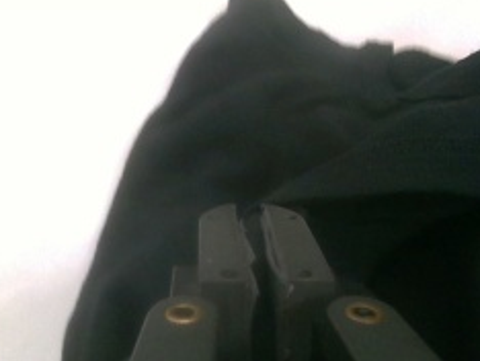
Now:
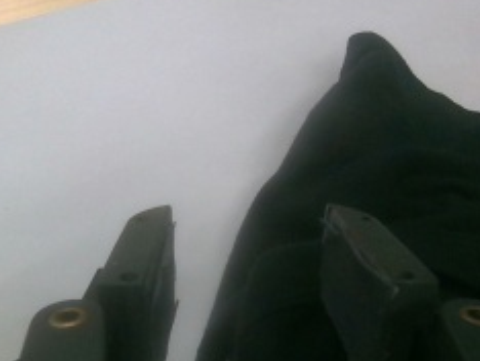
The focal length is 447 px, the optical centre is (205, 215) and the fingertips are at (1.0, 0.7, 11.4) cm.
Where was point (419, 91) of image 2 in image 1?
[295, 26]
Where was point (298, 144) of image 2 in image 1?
[181, 76]
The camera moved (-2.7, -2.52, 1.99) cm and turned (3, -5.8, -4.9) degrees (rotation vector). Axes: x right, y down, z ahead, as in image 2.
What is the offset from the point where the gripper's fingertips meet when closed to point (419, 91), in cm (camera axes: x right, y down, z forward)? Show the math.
Same point in image 1: (295, 26)
Lens distortion: small
With the camera's turn undone = (295, 26) rotated by (-3, 5.8, 4.9) degrees = (356, 59)
Parallax in x = 356 - 419 = -63 px
Pixels from centre = 356 - 205 = 151 px
Depth = (focal length * move right - pixels from centre * move ahead) / parallax = (447 * (-2.7) - 151 * 1.99) / (-63) = (-1206.9 - 300.49) / (-63) = -1507.39 / (-63) = 23.9 cm
Right of the camera = (x - centre x) * depth / focal length = (419 - 205) * 23.9 / 447 = 11.4 cm
Down from the camera = (y - centre y) * depth / focal length = (91 - 215) * 23.9 / 447 = -6.6 cm
Offset = (right, down, depth) - fingertips = (11.4, -6.6, 23.9) - (1.0, 0.7, 11.4) = (10.4, -7.3, 12.5) cm
Between the fingers? no
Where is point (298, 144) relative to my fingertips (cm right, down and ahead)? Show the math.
Same point in image 1: (181, 76)
Lens distortion: small
With the camera's turn undone = (181, 76) rotated by (-3, 5.8, 4.9) degrees = (237, 102)
Parallax in x = 237 - 298 = -61 px
Pixels from centre = 237 - 205 = 32 px
Depth = (focal length * move right - pixels from centre * move ahead) / parallax = (447 * (-2.7) - 32 * 1.99) / (-61) = (-1206.9 - 63.68) / (-61) = -1270.58 / (-61) = 20.8 cm
Right of the camera = (x - centre x) * depth / focal length = (298 - 205) * 20.8 / 447 = 4.3 cm
Down from the camera = (y - centre y) * depth / focal length = (144 - 215) * 20.8 / 447 = -3.3 cm
Offset = (right, down, depth) - fingertips = (4.3, -3.3, 20.8) - (1.0, 0.7, 11.4) = (3.3, -4.0, 9.4) cm
Between the fingers? no
